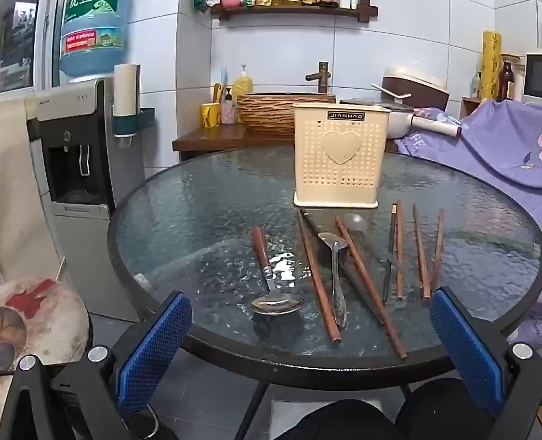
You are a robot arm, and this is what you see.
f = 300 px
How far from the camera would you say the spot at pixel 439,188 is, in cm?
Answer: Roughly 53.4 cm.
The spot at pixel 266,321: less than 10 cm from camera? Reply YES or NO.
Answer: NO.
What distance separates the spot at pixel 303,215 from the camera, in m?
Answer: Roughly 0.428 m.
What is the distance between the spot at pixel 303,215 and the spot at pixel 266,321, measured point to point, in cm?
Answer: Roughly 21.1 cm.
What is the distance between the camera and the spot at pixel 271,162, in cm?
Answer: Roughly 70.2 cm.
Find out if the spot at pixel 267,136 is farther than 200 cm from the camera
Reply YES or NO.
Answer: NO.
